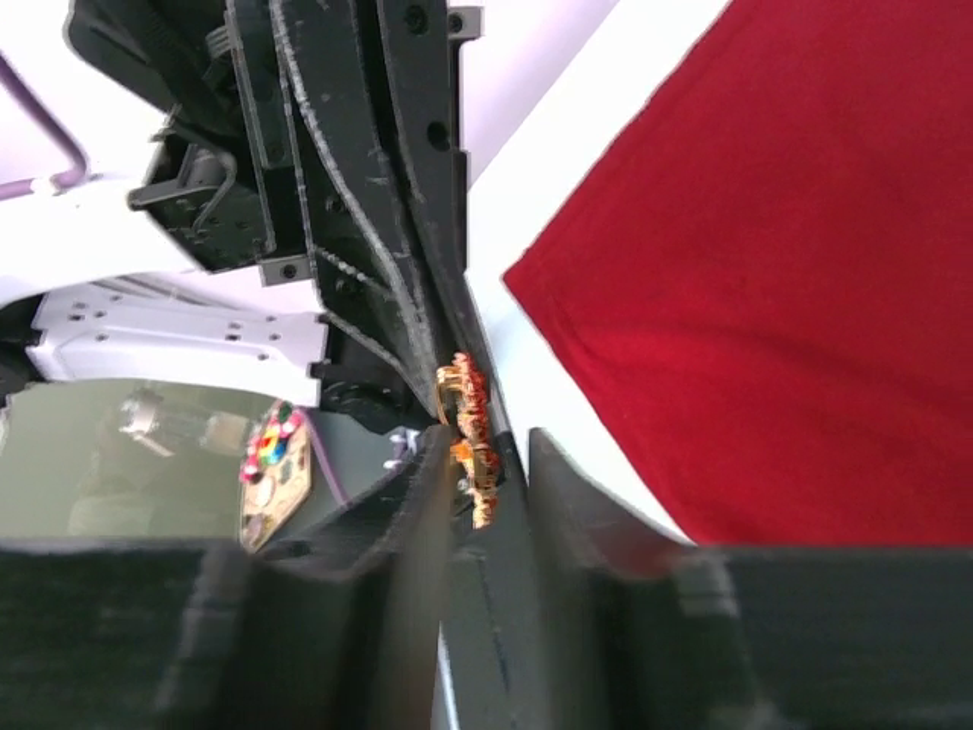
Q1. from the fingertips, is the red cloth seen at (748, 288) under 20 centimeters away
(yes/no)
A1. no

